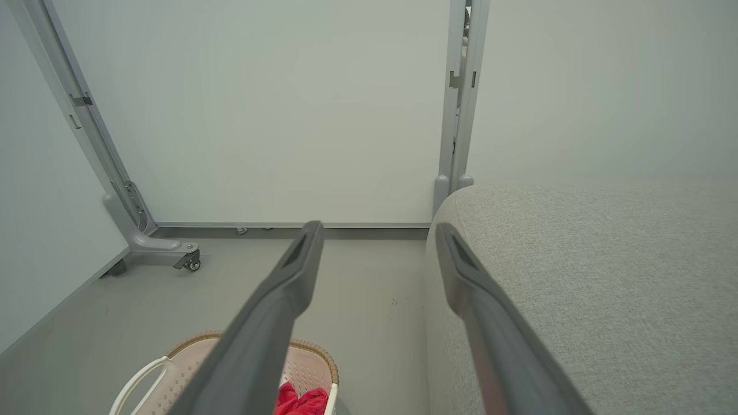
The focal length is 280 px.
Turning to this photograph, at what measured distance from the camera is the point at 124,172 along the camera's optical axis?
0.853m

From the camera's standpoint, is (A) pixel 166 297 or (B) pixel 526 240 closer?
(B) pixel 526 240

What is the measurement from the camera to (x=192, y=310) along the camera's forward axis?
2.368 ft

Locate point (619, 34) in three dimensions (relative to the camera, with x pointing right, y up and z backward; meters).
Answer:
(0.549, 0.378, -0.585)

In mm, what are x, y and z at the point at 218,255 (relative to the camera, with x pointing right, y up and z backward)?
(-484, -155, -911)

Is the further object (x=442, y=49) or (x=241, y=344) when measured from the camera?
(x=442, y=49)

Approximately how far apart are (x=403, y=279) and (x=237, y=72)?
2.248ft

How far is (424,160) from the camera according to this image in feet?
2.538

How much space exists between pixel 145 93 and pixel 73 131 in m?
0.193

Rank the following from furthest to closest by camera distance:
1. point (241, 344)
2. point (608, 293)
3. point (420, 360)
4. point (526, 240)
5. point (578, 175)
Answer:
point (578, 175) → point (420, 360) → point (526, 240) → point (608, 293) → point (241, 344)

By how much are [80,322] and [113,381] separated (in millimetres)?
265

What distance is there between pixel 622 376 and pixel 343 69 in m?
0.704

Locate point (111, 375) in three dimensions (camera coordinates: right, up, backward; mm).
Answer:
(-554, -363, -580)

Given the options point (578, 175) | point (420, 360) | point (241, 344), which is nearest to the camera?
point (241, 344)

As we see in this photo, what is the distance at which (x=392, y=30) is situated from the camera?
0.628 meters

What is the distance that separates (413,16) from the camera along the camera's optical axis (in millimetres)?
611

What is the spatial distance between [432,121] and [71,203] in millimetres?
929

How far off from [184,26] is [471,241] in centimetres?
79.3

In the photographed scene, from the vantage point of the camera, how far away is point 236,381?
2.19 inches

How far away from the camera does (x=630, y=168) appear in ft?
2.383

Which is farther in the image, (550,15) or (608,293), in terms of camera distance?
(550,15)

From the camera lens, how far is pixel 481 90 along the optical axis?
672 mm

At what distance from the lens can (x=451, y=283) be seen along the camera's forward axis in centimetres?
8.8
